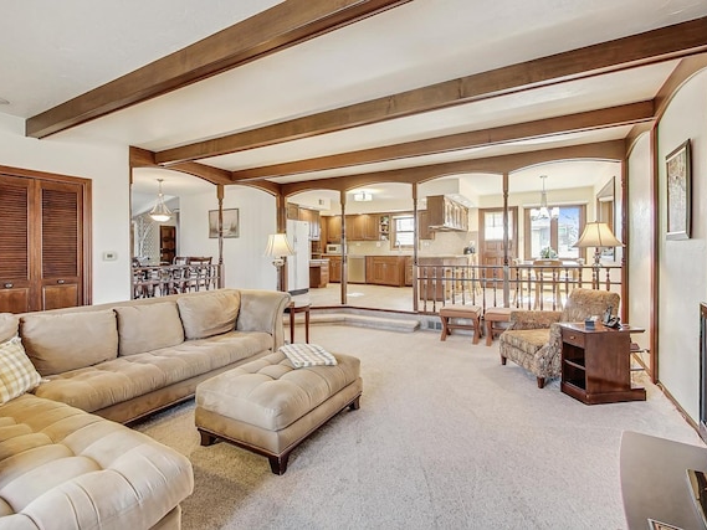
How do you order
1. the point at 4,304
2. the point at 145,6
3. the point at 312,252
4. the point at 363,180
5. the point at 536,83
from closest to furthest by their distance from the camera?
1. the point at 145,6
2. the point at 536,83
3. the point at 4,304
4. the point at 363,180
5. the point at 312,252

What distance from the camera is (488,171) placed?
18.8ft

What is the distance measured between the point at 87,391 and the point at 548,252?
7.74m

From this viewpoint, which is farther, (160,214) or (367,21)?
(160,214)

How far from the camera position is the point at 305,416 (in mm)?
2307

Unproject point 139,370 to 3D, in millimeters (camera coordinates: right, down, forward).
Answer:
(-1497, 740, 2646)

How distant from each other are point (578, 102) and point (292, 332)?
3834mm

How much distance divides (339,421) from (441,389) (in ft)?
3.70

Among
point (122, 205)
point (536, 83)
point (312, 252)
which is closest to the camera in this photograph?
point (536, 83)

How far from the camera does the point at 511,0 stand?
215 centimetres

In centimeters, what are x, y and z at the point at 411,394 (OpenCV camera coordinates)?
(50, 112, 335)

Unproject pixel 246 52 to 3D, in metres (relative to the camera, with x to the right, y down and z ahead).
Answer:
(-0.65, -1.28, 2.31)

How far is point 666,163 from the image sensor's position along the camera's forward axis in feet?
11.0

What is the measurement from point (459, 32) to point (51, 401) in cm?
326

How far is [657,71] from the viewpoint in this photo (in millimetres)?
3171

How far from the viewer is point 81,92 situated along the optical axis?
337cm

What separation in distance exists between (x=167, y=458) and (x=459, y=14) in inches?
107

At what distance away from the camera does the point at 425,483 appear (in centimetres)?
206

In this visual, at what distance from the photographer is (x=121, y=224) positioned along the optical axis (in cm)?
503

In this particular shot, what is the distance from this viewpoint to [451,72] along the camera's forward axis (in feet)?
9.98

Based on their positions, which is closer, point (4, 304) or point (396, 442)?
point (396, 442)

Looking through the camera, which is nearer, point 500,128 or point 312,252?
point 500,128

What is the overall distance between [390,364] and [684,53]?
11.2ft
